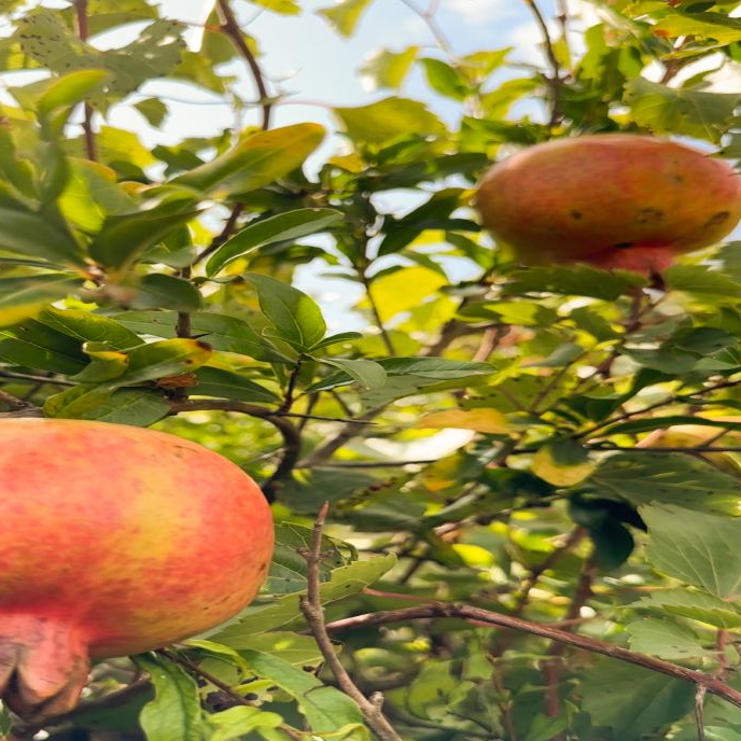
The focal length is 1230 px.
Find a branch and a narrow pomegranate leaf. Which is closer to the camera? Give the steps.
Branch: at (585, 645), depth ≈ 30.2 cm
Narrow pomegranate leaf: at (256, 161), depth ≈ 23.6 cm
Compare the depths: 23.6 < 30.2
Answer: narrow pomegranate leaf
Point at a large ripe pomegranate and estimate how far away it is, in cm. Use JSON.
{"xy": [19, 551], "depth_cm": 23.1}
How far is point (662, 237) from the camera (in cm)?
35.8
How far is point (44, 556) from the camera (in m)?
0.232
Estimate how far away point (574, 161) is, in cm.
35.1
